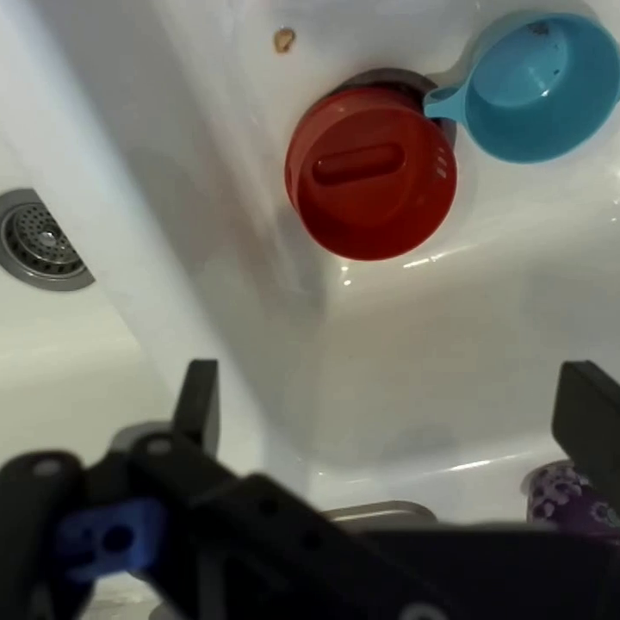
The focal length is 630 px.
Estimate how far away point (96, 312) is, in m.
0.627
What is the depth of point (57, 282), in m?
0.605
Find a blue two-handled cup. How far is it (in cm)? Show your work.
Location: (542, 86)
Endpoints: (499, 38), (583, 142)
Size in pixels = sqrt((583 - 499)^2 + (142 - 38)^2) = 134 px
True size ≈ 9.2 cm
Distance from the camera = focal length * true size / size in pixels = 630 * 9.2 / 134 = 43.3 cm
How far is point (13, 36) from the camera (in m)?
0.293
